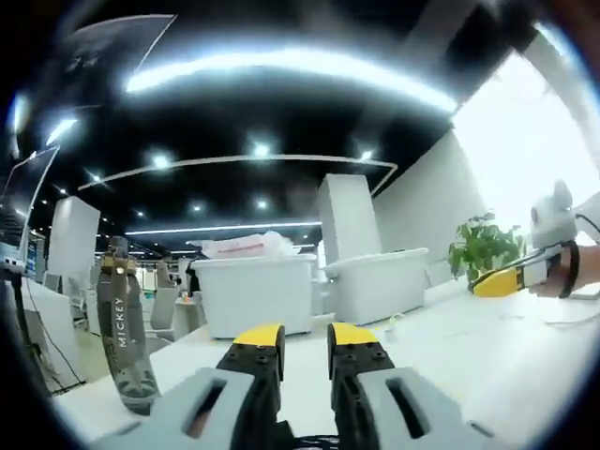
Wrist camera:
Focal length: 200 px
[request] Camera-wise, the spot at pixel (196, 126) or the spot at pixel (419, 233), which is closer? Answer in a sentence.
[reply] Checking the spot at pixel (196, 126) against the spot at pixel (419, 233), the one with less depth is the spot at pixel (196, 126).
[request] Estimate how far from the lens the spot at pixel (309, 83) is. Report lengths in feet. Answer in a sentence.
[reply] The scene depth at the spot at pixel (309, 83) is 6.0 feet.
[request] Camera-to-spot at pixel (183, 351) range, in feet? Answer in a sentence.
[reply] The camera sees the spot at pixel (183, 351) at a depth of 1.3 feet.
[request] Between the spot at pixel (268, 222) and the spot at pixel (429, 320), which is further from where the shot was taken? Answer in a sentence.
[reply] Between the spot at pixel (429, 320) and the spot at pixel (268, 222), the greater distance from the camera belongs to the spot at pixel (268, 222).
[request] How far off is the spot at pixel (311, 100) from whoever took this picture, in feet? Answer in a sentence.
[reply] The spot at pixel (311, 100) is at a depth of 6.8 feet.
